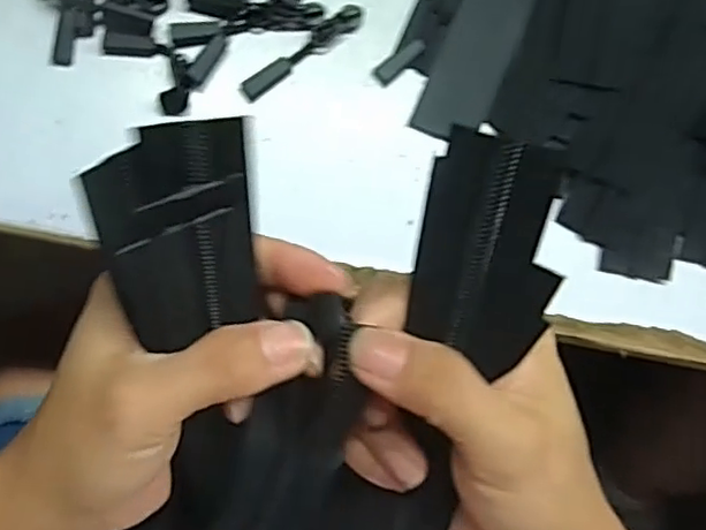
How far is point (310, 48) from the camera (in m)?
0.313
